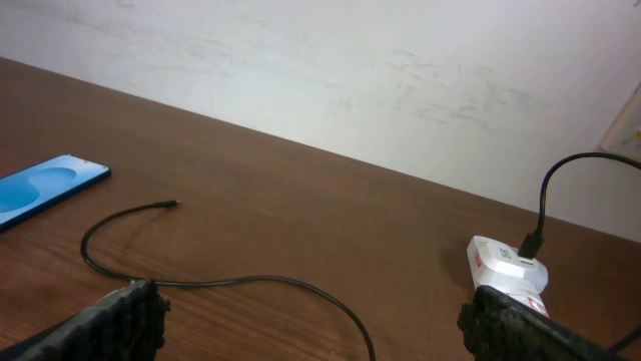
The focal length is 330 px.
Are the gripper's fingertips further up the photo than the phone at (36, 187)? No.
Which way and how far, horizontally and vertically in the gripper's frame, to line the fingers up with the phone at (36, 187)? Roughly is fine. 32 cm left, 9 cm down.
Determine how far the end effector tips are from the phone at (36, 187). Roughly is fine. Approximately 42 cm.
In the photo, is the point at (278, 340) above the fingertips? No.
